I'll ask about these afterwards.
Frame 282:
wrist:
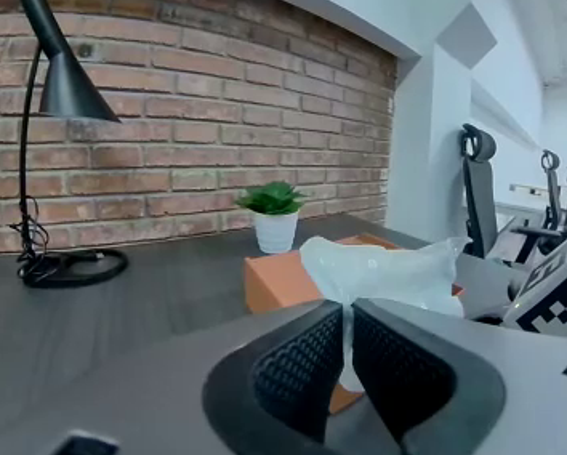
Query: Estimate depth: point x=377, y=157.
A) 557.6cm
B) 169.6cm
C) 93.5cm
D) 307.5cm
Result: C
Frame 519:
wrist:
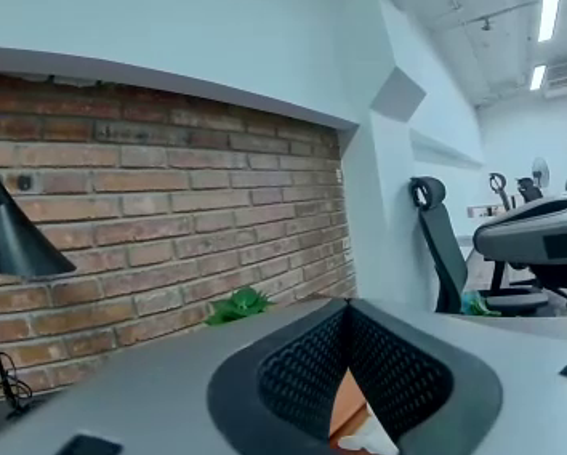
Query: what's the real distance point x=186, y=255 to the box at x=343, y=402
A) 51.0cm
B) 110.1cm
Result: A
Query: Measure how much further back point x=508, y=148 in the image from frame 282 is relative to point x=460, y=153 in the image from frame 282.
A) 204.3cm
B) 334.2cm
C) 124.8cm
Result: C
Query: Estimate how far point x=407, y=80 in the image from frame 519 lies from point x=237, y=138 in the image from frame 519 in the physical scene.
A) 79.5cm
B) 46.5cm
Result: A
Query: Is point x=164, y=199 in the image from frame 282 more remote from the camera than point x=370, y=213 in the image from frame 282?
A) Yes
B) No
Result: B
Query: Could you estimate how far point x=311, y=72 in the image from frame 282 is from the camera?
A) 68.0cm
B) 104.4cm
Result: A
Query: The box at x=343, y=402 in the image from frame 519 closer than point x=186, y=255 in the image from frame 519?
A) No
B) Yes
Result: B
